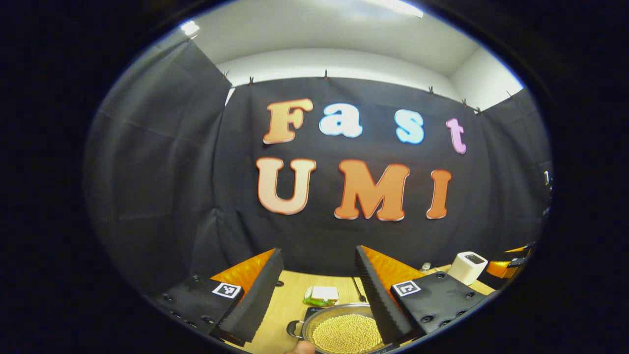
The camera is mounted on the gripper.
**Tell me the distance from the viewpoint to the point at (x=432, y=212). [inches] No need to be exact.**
about 19 inches

